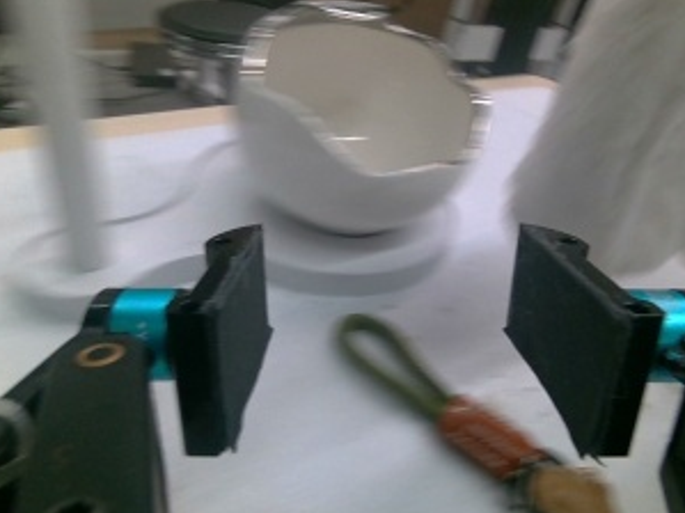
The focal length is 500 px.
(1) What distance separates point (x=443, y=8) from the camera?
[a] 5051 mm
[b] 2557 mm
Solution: [b]
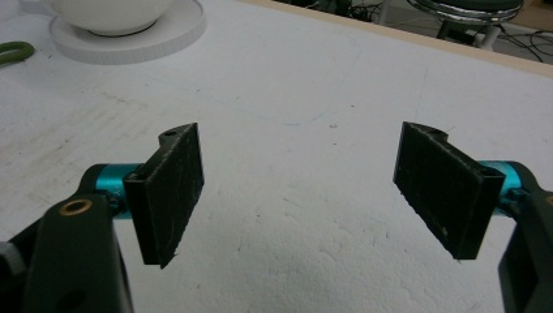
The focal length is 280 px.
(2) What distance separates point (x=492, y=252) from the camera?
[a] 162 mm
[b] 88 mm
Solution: [a]
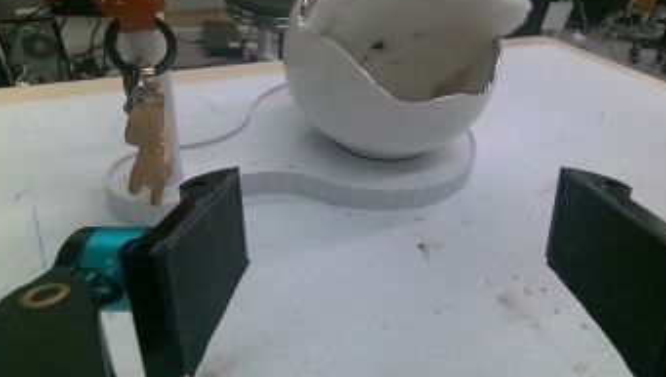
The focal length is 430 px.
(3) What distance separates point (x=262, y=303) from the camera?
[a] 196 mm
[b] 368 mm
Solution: [a]
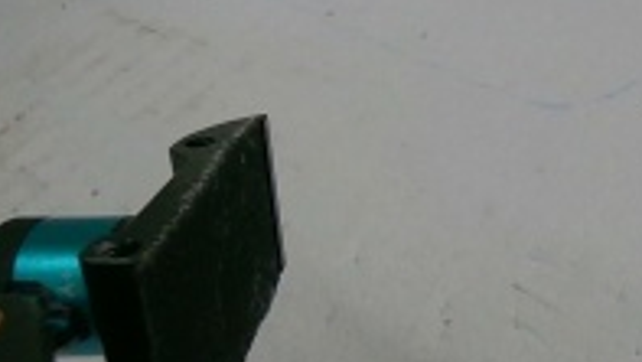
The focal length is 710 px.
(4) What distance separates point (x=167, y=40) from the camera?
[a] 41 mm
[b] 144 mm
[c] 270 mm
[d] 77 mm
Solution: [c]
